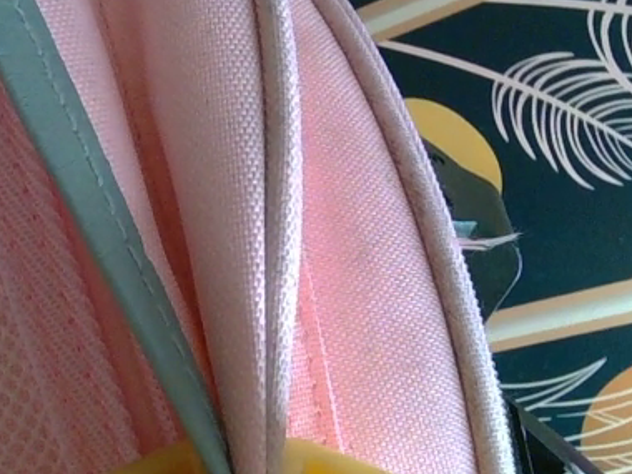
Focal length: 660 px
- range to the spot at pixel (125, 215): 8.3 centimeters
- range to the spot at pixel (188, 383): 8.0 centimeters
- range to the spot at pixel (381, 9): 71.6 centimeters
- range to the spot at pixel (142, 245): 8.4 centimeters
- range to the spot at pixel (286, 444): 8.7 centimeters
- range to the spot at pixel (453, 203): 18.1 centimeters
